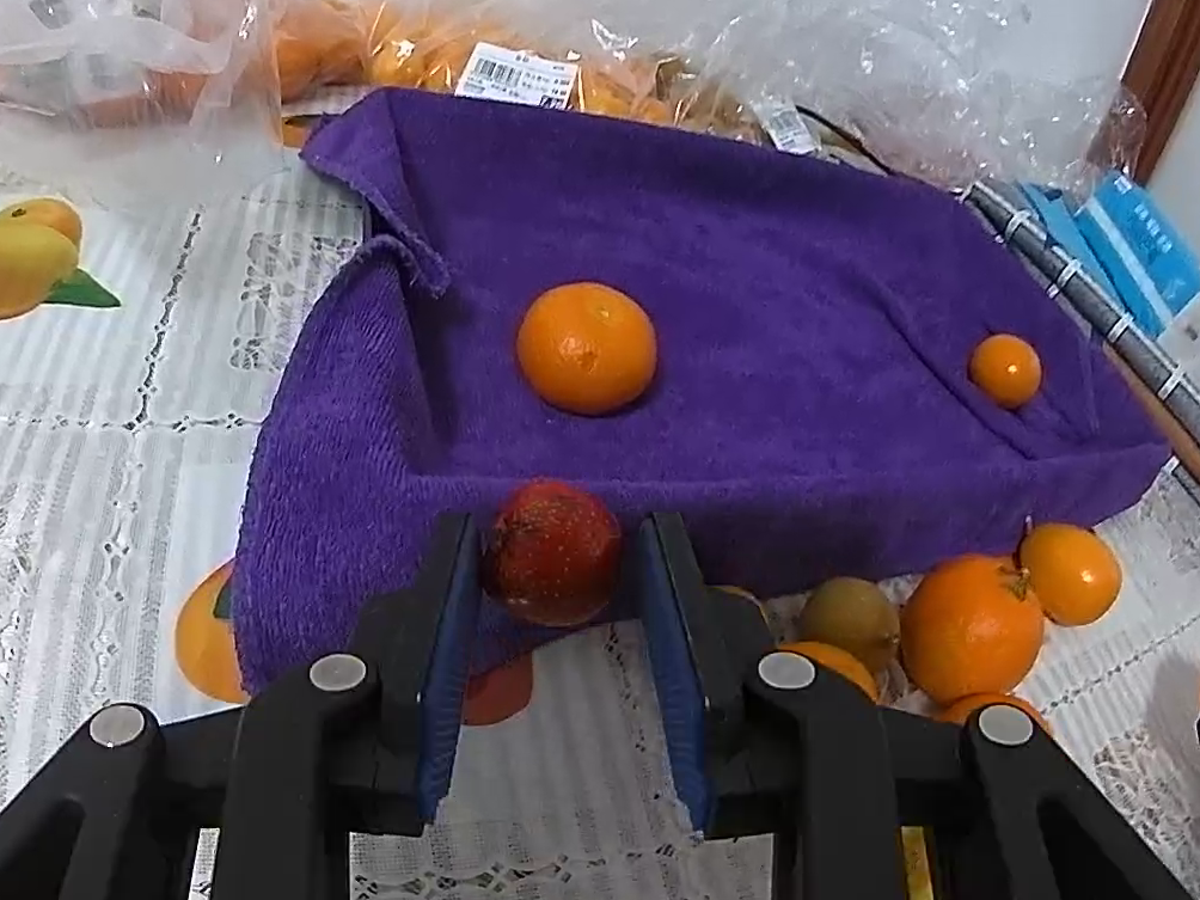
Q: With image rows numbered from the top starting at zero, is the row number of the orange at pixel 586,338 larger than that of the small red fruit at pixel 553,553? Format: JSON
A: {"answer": "no"}
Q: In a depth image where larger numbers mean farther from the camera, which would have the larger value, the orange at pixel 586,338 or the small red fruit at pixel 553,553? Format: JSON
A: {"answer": "the orange"}
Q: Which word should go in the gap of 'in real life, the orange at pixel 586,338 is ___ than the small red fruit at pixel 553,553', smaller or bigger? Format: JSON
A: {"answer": "bigger"}
